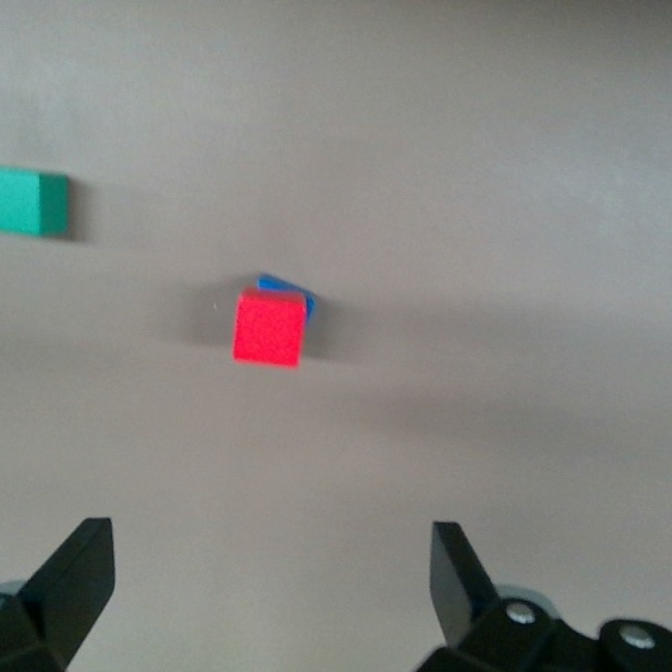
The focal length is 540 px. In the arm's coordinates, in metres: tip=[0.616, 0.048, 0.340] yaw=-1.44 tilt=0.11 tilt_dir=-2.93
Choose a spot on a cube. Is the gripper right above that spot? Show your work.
Cube: pixel (20, 202)
Spot straight below the gripper: (293, 340)
Offset right in the picture ~ -0.209 m
Offset up in the picture ~ 0.105 m
Picture right, in the arm's axes = (cos(yaw), sin(yaw)) = (cos(-1.44), sin(-1.44)) = (0.130, -0.991)
Picture up, in the arm's axes = (-sin(yaw), cos(yaw)) = (0.991, 0.130)
Move = offset right * picture right + offset up * picture up = -0.209 * (0.130, -0.991) + 0.105 * (0.991, 0.130) = (0.077, 0.221) m
Goal = tip + move = (0.616, 0.048) + (0.077, 0.221) = (0.693, 0.269) m
Distance to move = sqrt(0.077**2 + 0.221**2) = 0.234 m
Lined up (within 0.02 m)? 0.234 >= 0.02, so no
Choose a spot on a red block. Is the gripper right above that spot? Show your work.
Red block: pixel (269, 332)
Spot straight below the gripper: (293, 340)
Offset right in the picture ~ -0.018 m
Offset up in the picture ~ 0.006 m
Picture right, in the arm's axes = (cos(yaw), sin(yaw)) = (cos(-1.44), sin(-1.44)) = (0.130, -0.991)
Picture up, in the arm's axes = (-sin(yaw), cos(yaw)) = (0.991, 0.130)
Move = offset right * picture right + offset up * picture up = -0.018 * (0.130, -0.991) + 0.006 * (0.991, 0.130) = (0.004, 0.019) m
Goal = tip + move = (0.616, 0.048) + (0.004, 0.019) = (0.620, 0.067) m
Distance to move = sqrt(0.004**2 + 0.019**2) = 0.019 m
Lined up (within 0.02 m)? 0.019 < 0.02, so yes
